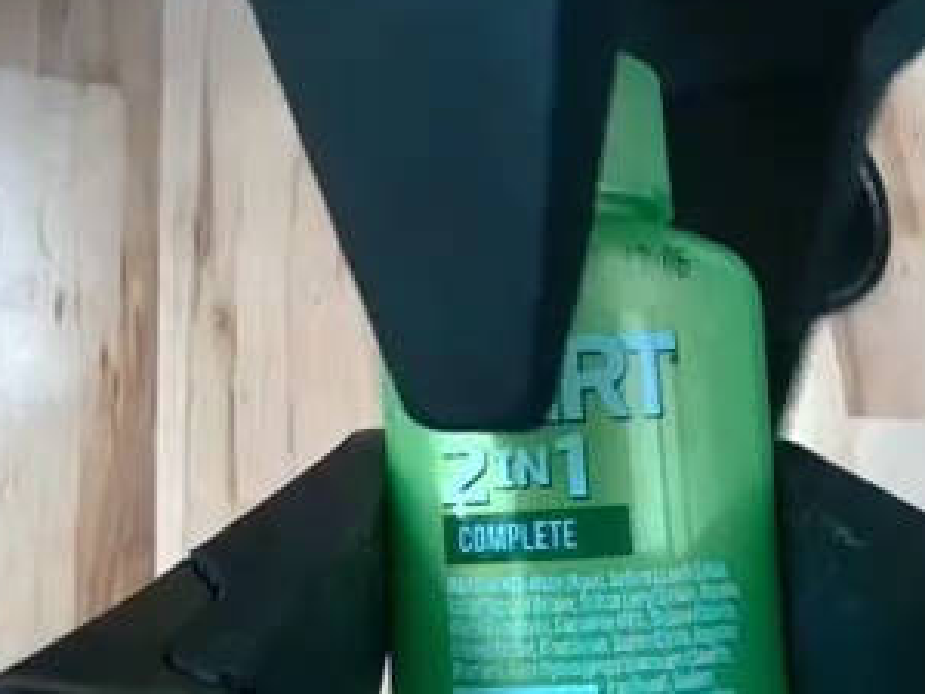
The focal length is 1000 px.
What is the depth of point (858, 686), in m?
0.079
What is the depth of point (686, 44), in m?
0.138
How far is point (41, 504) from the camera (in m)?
0.211
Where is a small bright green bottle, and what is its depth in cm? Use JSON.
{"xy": [556, 596], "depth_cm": 8.6}
